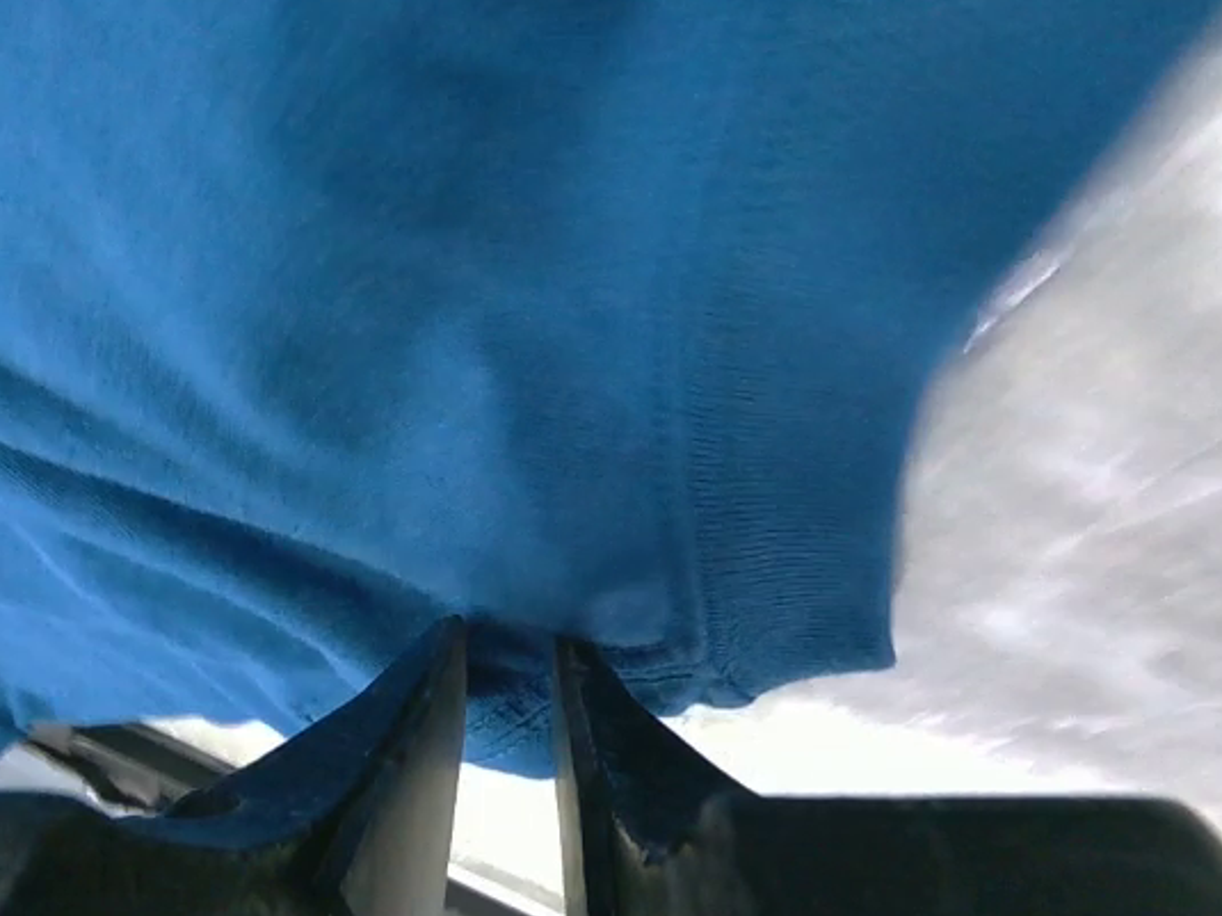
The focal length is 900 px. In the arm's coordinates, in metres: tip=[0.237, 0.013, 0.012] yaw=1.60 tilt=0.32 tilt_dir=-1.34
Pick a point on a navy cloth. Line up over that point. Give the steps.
Navy cloth: at (254, 327)
Spot straight below the gripper: (507, 638)
Gap right in the image: about -0.032 m
Gap up in the image: about 0.055 m
Image right, in the arm's axes = (cos(yaw), sin(yaw)) = (cos(1.60), sin(1.60)) = (-0.029, 1.000)
Image up, in the arm's axes = (-sin(yaw), cos(yaw)) = (-1.000, -0.029)
Move = gap right * image right + gap up * image up = -0.032 * (-0.029, 1.000) + 0.055 * (-1.000, -0.029) = (-0.054, -0.034) m
Target = tip + move = (0.237, 0.013) + (-0.054, -0.034) = (0.183, -0.021) m
Distance to move = sqrt((-0.054)^2 + (-0.034)^2) = 0.064 m
Lined up before the move (within 0.02 m)? 0.064 >= 0.02, so no
